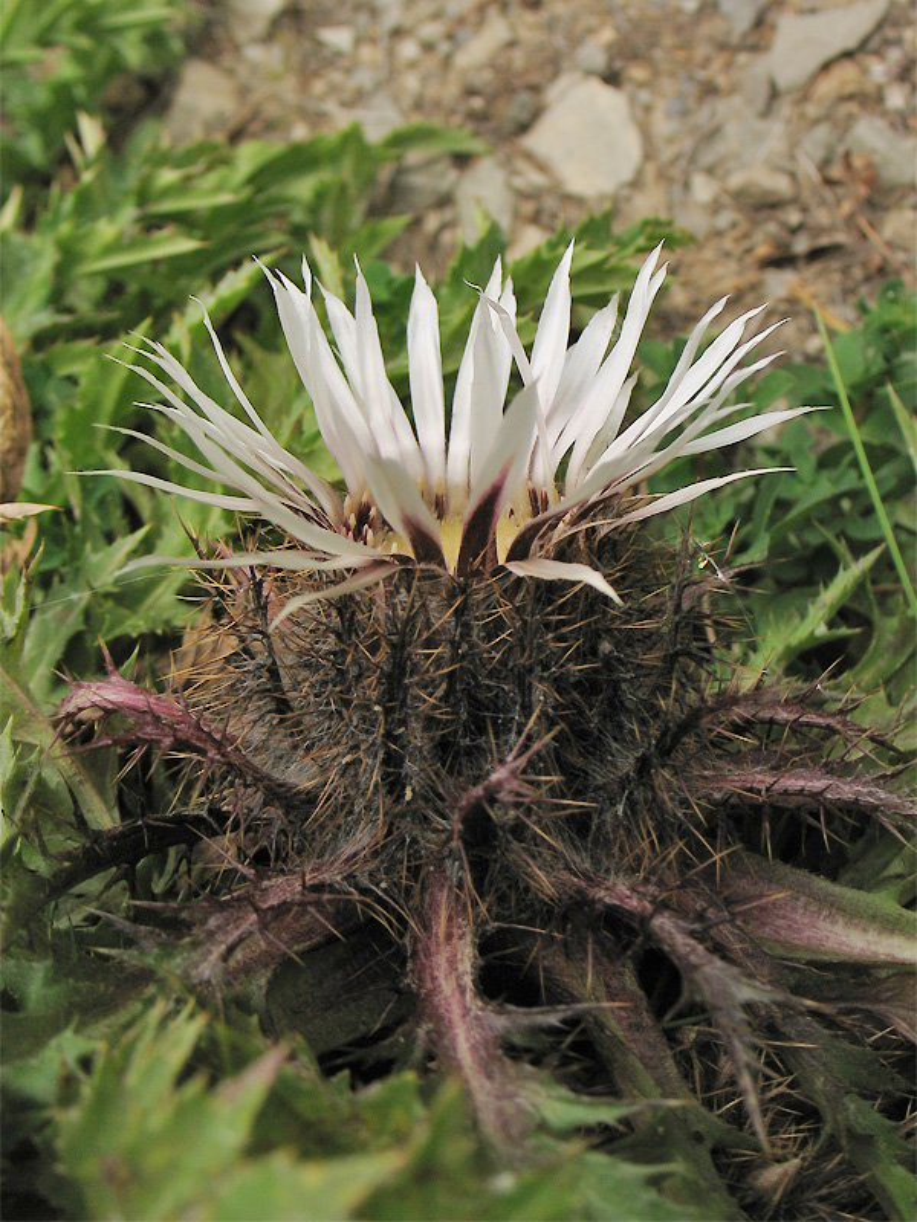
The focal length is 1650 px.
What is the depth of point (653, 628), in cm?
18.0
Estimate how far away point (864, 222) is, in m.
0.273
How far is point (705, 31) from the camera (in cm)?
28.9
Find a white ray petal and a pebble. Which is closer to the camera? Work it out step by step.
White ray petal: at (613, 368), depth ≈ 18.6 cm
Pebble: at (587, 139), depth ≈ 28.7 cm
Comparison: 18.6 < 28.7
Closer to the camera: white ray petal
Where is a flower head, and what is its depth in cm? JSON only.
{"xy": [469, 446], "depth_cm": 18.7}
